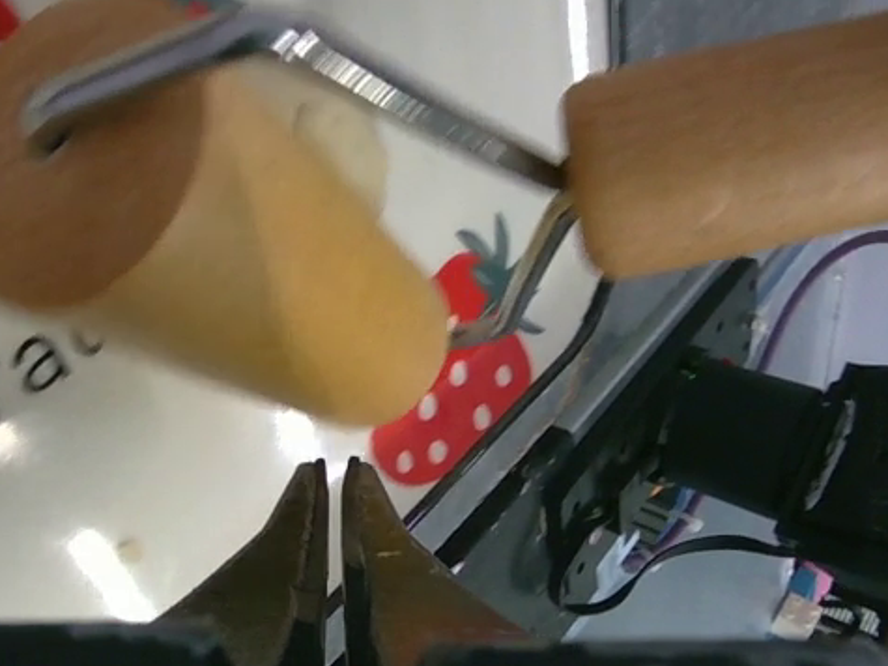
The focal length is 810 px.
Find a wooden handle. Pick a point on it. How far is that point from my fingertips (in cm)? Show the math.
Where the fingertips would meet: at (336, 483), depth ~ 14.9 cm
Wooden handle: at (761, 144), depth ~ 9.1 cm
Ahead = object depth - fingertip depth = 9.1 - 14.9 = -5.8 cm
Right of the fingertips ~ 4.9 cm
Down from the fingertips ~ -4.5 cm
Total distance = sqrt(ahead**2 + right**2 + down**2) = sqrt((-5.8)**2 + 4.9**2 + (-4.5)**2) = 8.8 cm
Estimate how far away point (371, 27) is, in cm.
18.7
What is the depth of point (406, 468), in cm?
24.5
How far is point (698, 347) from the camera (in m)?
0.390
